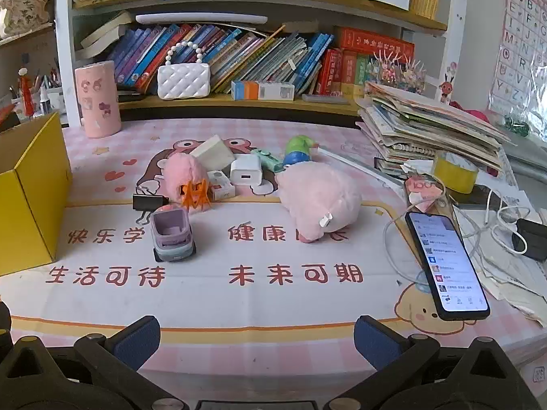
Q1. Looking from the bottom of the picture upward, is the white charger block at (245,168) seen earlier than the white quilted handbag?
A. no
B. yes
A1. B.

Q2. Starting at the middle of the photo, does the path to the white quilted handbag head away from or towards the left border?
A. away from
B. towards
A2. B.

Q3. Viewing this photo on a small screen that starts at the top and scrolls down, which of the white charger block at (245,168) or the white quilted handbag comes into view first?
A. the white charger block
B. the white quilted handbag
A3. B.

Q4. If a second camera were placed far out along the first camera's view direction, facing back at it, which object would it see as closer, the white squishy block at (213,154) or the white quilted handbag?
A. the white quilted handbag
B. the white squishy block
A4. A.

